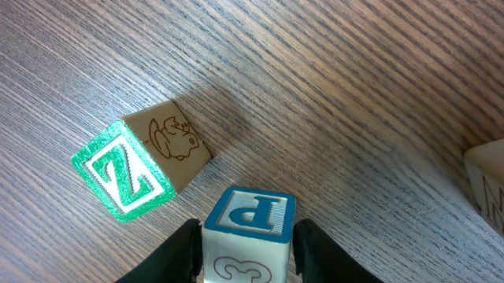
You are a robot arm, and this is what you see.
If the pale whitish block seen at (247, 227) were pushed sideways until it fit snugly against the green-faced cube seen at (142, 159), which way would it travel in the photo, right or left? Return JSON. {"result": "left"}
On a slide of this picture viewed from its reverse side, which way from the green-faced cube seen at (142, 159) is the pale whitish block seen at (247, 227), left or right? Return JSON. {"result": "left"}
